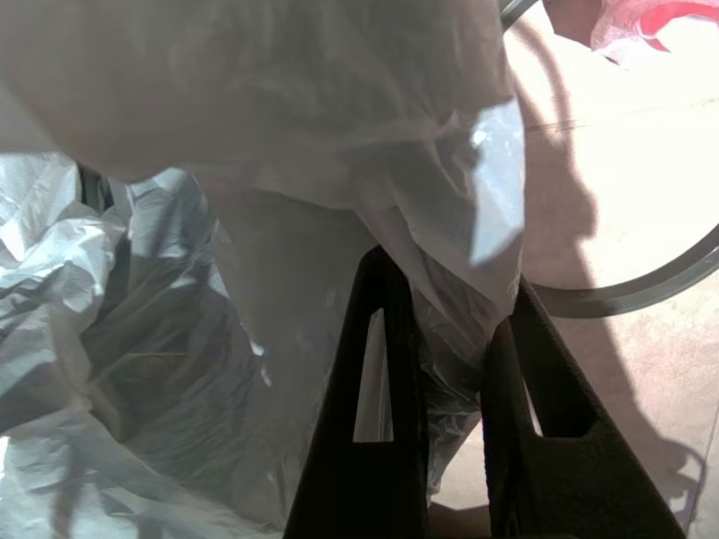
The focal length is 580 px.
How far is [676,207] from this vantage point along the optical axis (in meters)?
0.382

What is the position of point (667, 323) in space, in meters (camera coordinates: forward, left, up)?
(0.439, -0.244, -0.043)

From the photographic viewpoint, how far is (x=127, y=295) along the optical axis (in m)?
0.314

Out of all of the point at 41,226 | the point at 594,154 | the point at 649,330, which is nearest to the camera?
the point at 41,226

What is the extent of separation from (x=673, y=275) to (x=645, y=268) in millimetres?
25

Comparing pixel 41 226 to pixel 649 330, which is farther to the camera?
pixel 649 330

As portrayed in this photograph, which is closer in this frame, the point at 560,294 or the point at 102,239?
the point at 102,239

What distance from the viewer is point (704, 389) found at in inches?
18.88

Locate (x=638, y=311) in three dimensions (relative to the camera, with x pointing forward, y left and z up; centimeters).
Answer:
(43.3, -21.6, -3.3)

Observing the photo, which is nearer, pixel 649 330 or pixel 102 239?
pixel 102 239

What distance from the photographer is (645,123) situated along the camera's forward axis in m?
0.349

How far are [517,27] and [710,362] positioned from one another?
0.329 m

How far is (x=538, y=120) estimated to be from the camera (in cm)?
35.2

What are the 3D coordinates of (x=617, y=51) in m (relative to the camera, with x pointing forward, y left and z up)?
(0.307, -0.141, 0.119)

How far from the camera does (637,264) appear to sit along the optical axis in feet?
1.325

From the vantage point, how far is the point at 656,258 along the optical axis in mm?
402

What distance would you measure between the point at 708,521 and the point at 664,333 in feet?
0.900

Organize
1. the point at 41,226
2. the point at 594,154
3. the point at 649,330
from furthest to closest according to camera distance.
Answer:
the point at 649,330 > the point at 594,154 > the point at 41,226

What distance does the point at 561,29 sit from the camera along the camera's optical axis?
0.322m

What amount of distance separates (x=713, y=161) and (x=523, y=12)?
16.6 cm

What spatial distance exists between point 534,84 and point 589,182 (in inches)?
3.05

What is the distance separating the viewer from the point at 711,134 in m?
0.355

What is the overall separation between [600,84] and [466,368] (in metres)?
0.293
